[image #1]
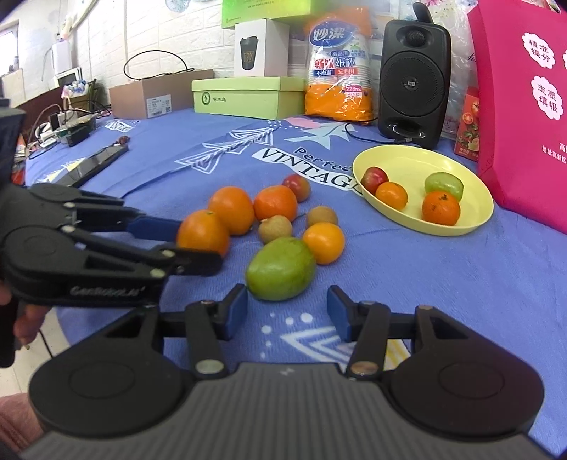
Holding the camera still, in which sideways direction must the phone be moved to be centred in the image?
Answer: right
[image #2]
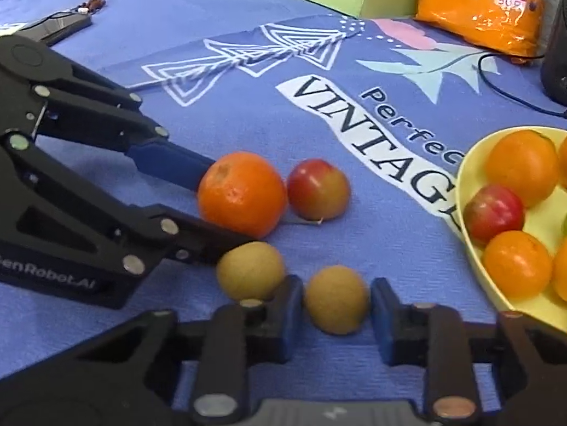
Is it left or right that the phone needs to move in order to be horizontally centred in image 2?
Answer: right
